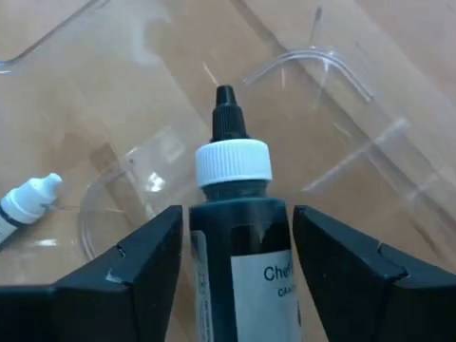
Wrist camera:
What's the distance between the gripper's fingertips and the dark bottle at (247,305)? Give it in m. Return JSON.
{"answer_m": 0.031}
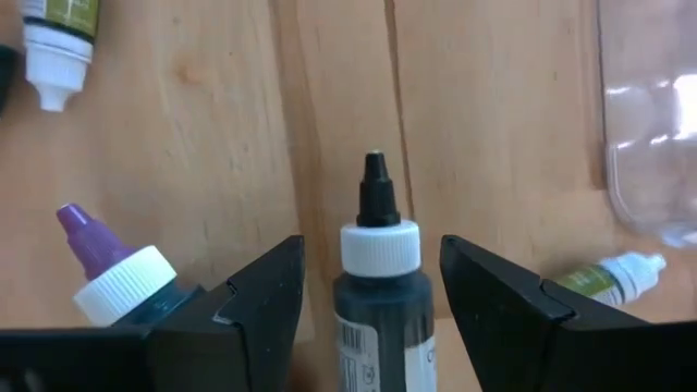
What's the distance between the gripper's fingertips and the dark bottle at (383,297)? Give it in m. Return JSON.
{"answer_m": 0.014}
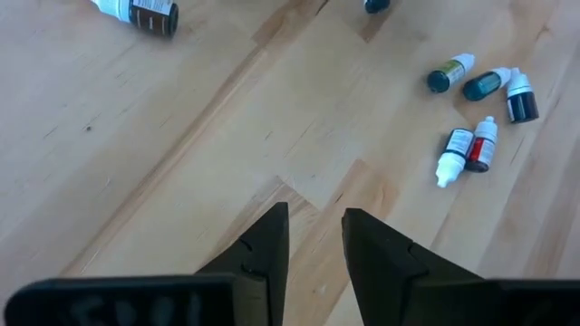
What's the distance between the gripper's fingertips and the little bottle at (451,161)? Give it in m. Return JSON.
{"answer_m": 0.155}
